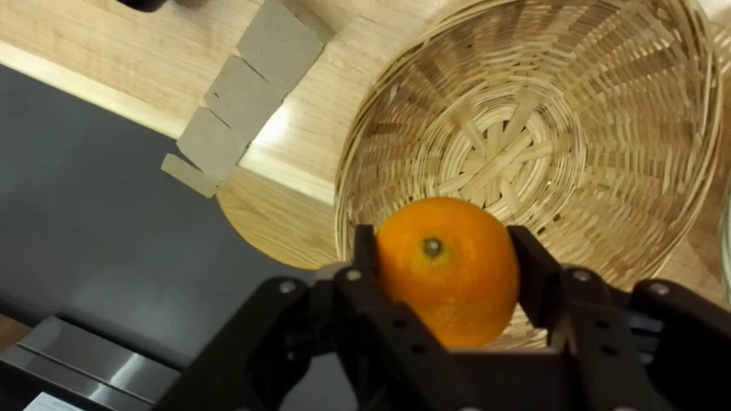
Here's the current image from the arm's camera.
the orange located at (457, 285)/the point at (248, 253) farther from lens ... the point at (248, 253)
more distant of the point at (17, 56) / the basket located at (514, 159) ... the point at (17, 56)
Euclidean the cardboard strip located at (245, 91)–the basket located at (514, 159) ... 0.18 metres
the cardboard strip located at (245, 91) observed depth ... 0.28 metres
